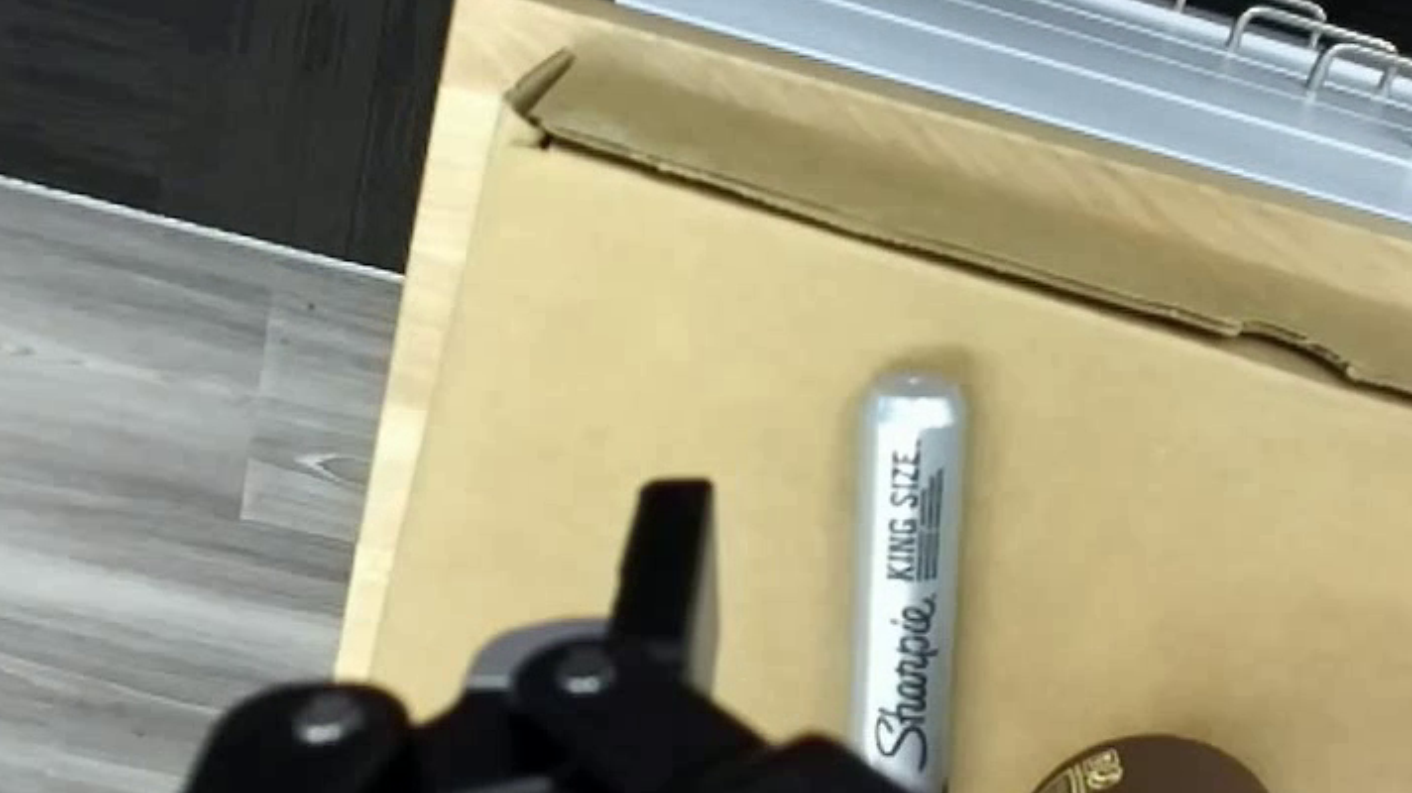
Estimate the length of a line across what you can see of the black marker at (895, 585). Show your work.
Actual size ≈ 2.0 cm
Endpoints: (857, 584), (956, 588)
Apparent size = √((956 - 857)² + (588 - 584)²) = 99 px
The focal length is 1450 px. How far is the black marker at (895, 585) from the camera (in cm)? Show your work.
Distance = focal length × actual size / apparent size = 1450 × 2.0 / 99 = 29.3 cm
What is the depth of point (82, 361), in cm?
128.5
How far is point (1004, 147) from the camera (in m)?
0.356
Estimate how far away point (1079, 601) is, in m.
0.307
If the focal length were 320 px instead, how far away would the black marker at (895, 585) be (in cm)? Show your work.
Distance = focal length × actual size / apparent size = 320 × 2.0 / 99 = 6.5 cm
